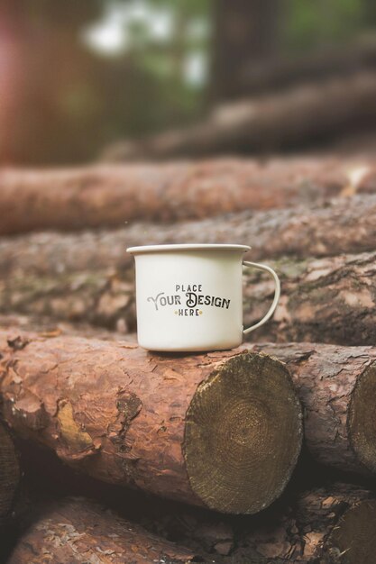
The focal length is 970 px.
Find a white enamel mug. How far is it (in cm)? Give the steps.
Position in the image: (192, 296)
Opposite edges: (136, 298), (279, 293)
Size in pixels = √((279 − 136)² + (298 − 293)²) = 143 px
Real size ≈ 10.2 cm
Distance = focal length × real size ÷ size in pixels = 970 × 10.2 ÷ 143 = 69.2 cm
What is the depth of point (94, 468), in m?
0.746
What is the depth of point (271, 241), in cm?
92.6
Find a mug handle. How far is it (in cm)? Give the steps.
Position in the image: (275, 294)
Opposite edges: (262, 324), (266, 266)
Size in pixels = √((266 − 262)² + (324 − 266)²) = 58 px
Real size ≈ 4.5 cm
Distance = focal length × real size ÷ size in pixels = 970 × 4.5 ÷ 58 = 75.3 cm
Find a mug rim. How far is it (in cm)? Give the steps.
Position in the image: (187, 248)
Opposite edges: (126, 250), (249, 246)
Size in pixels = √((249 − 126)² + (250 − 246)²) = 123 px
Real size ≈ 8.8 cm
Distance = focal length × real size ÷ size in pixels = 970 × 8.8 ÷ 123 = 69.4 cm
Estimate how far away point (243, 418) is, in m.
0.675
